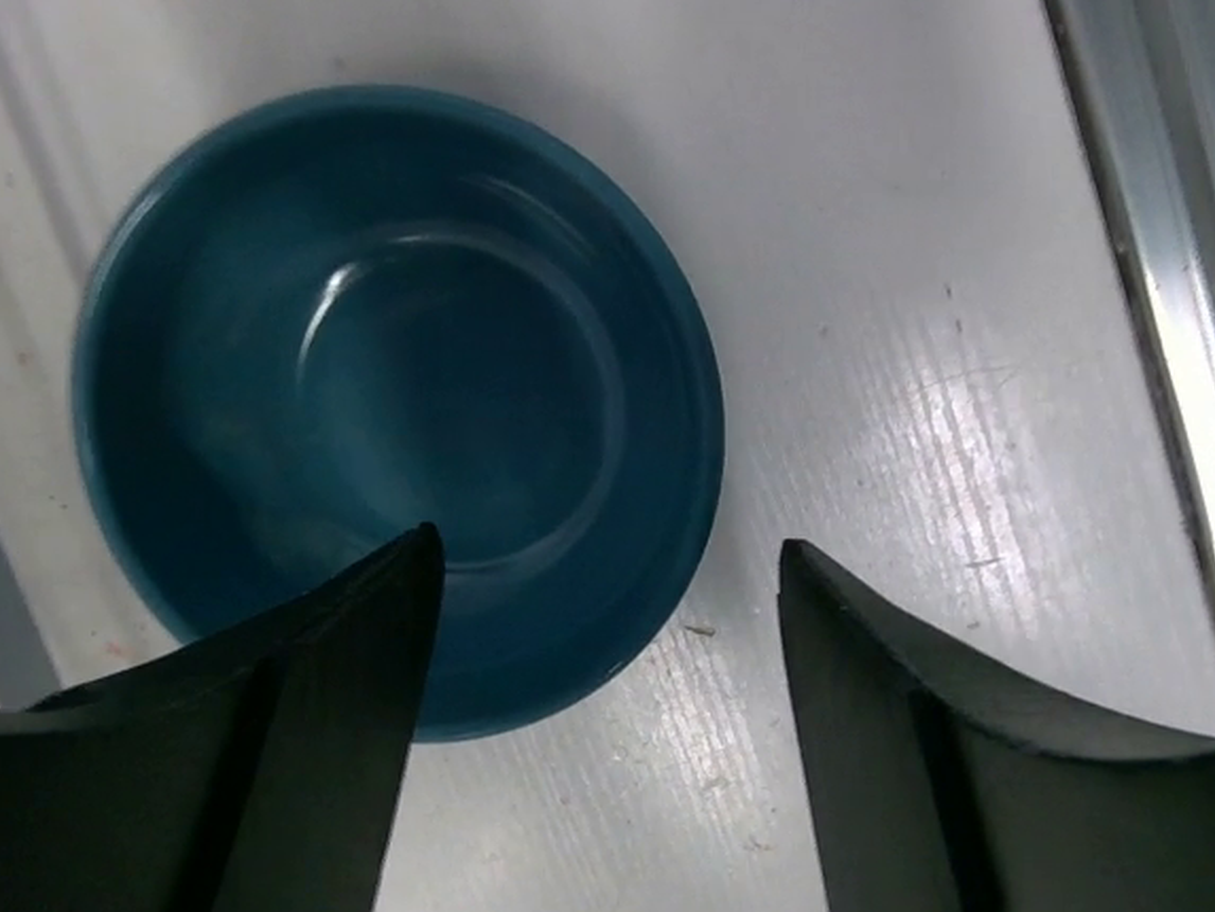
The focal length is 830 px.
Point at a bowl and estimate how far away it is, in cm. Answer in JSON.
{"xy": [378, 312], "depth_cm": 17.7}
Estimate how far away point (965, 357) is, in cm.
17.6
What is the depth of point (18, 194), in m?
0.18
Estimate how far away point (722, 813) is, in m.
0.20
